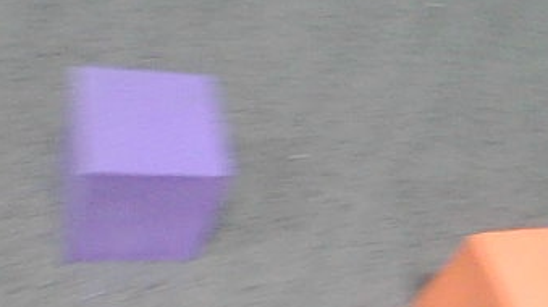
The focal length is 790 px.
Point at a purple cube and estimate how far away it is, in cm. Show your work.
Location: (147, 160)
Opposite edges: (146, 72), (149, 260)
Size in the image = sqrt((149 - 146)^2 + (260 - 72)^2) = 188 px
True size ≈ 8.4 cm
Distance from the camera = focal length * true size / size in the image = 790 * 8.4 / 188 = 35.3 cm
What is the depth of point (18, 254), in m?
0.352
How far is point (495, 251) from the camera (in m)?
0.345
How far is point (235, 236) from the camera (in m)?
0.390
